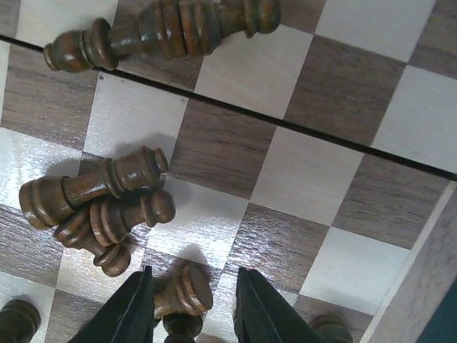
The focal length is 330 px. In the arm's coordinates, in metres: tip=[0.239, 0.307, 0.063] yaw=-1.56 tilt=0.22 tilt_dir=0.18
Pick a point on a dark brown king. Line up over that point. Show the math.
Dark brown king: pixel (173, 28)
Spot straight below the gripper: (197, 245)
Gap right in the image: about -0.006 m
Gap up in the image: about 0.072 m
Image right, in the arm's axes = (cos(yaw), sin(yaw)) = (cos(-1.56), sin(-1.56)) = (0.011, -1.000)
Image up, in the arm's axes = (-sin(yaw), cos(yaw)) = (1.000, 0.011)
Move = gap right * image right + gap up * image up = -0.006 * (0.011, -1.000) + 0.072 * (1.000, 0.011) = (0.072, 0.007) m
Target = tip + move = (0.239, 0.307) + (0.072, 0.007) = (0.311, 0.314) m
Length of the move = sqrt(0.072^2 + 0.007^2) = 0.072 m
Already lined up (within 0.02 m)? 0.072 >= 0.02, so no
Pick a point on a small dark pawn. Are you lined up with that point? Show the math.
Small dark pawn: pixel (182, 327)
Spot straight below the gripper: (197, 245)
Gap right in the image: about -0.005 m
Gap up in the image: about -0.027 m
Image right, in the arm's axes = (cos(yaw), sin(yaw)) = (cos(-1.56), sin(-1.56)) = (0.011, -1.000)
Image up, in the arm's axes = (-sin(yaw), cos(yaw)) = (1.000, 0.011)
Move = gap right * image right + gap up * image up = -0.005 * (0.011, -1.000) + (-0.027) * (1.000, 0.011) = (-0.027, 0.005) m
Target = tip + move = (0.239, 0.307) + (-0.027, 0.005) = (0.212, 0.312) m
Length of the move = sqrt((-0.027)^2 + 0.005^2) = 0.027 m
Lined up (within 0.02 m)? 0.027 >= 0.02, so no
